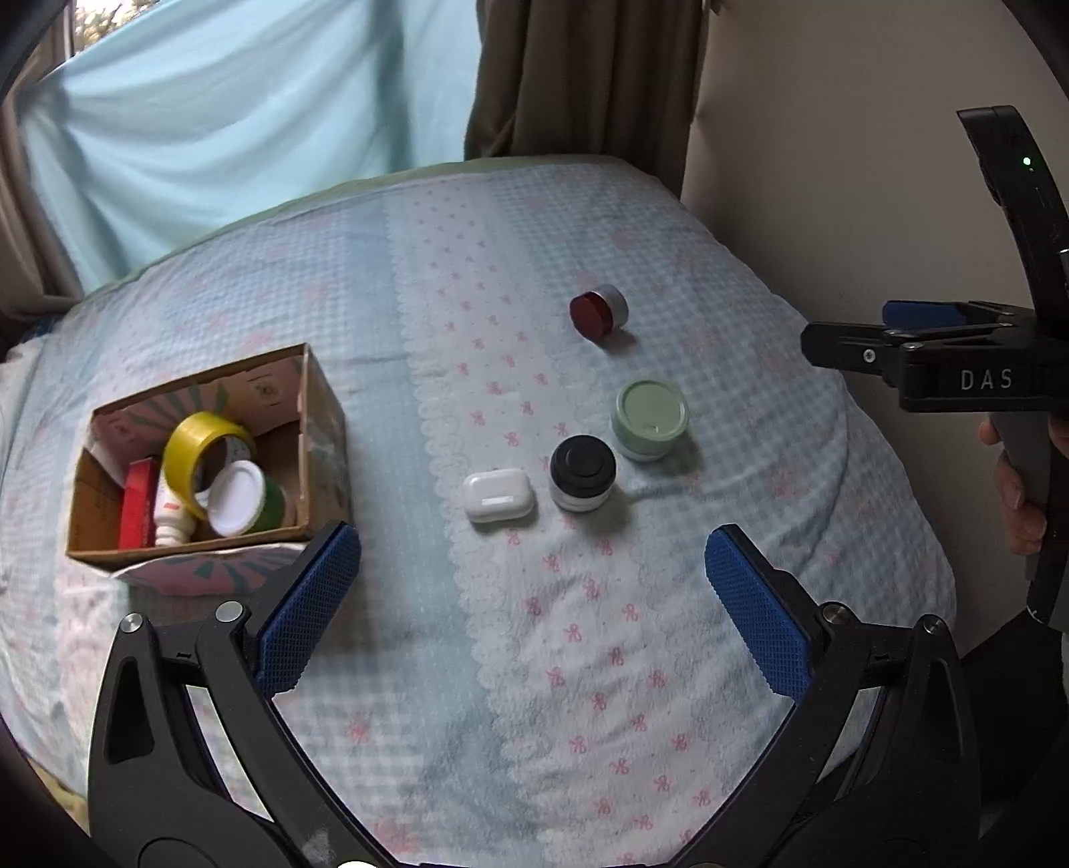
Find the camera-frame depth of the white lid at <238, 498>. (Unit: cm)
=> 27.0 cm.
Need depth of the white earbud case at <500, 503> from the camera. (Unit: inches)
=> Looks like 12.9 in.
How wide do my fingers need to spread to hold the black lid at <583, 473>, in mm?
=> About 52 mm, judging by the image.
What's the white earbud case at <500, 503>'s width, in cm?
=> 4.3 cm
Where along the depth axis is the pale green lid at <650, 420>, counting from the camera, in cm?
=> Around 34.9 cm.
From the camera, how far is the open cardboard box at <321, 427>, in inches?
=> That's 11.8 in.
